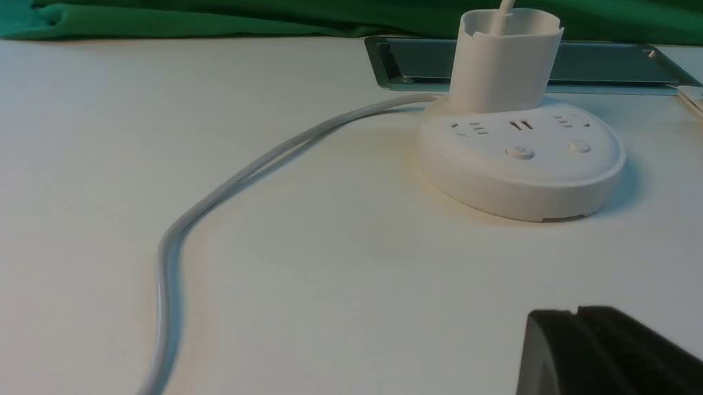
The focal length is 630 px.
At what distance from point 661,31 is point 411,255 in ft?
1.451

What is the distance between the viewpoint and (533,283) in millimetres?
342

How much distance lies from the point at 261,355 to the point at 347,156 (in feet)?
0.596

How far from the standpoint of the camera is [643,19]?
63.1 cm

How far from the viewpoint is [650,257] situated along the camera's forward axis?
14.48 inches

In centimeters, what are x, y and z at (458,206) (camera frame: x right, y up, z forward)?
(6.6, -0.6, 39.6)

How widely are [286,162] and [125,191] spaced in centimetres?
10.5

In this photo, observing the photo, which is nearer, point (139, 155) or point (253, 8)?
point (139, 155)

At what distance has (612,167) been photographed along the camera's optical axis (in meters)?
0.396

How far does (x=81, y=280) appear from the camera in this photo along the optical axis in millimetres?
321

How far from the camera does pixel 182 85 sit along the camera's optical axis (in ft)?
1.675

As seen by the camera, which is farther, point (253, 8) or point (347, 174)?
point (253, 8)

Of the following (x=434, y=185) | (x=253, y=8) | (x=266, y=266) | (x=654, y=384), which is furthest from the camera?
(x=253, y=8)

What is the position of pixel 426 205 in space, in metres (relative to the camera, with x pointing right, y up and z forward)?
(0.047, -0.005, 0.395)

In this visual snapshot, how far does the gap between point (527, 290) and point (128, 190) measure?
9.51 inches

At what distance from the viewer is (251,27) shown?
603mm

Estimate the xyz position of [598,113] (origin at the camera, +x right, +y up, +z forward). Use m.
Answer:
(0.197, 0.068, 0.513)

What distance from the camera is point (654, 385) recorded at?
0.093 m

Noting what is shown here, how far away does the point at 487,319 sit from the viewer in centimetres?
31.9

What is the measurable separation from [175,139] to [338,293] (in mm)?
187

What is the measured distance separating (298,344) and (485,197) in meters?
0.156

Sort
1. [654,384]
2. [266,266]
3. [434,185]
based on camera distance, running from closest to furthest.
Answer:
[654,384] → [266,266] → [434,185]
